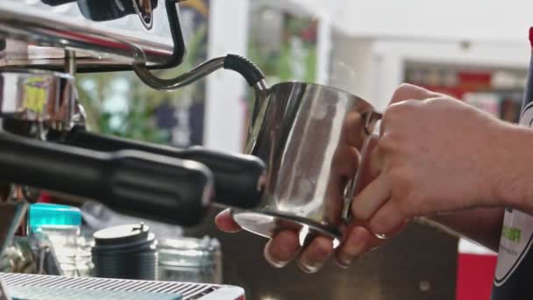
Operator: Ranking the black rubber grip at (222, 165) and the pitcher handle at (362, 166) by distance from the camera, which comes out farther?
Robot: The pitcher handle
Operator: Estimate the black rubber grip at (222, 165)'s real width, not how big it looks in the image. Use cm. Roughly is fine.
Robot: 4 cm
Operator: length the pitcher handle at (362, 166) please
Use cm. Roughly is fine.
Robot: 9 cm
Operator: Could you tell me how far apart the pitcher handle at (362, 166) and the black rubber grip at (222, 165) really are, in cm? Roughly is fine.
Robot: 26 cm
